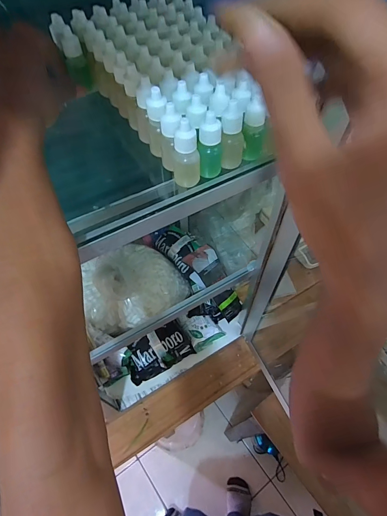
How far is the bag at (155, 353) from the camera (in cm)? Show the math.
Edge pixels: (127, 369), (187, 335)
True size ≈ 13.6 cm
Size in pixels = sqrt((187 - 127)^2 + (369 - 335)^2) = 69 px
Focal length ≈ 300 px
Depth = focal length * true size / size in pixels = 300 * 13.6 / 69 = 59.1 cm
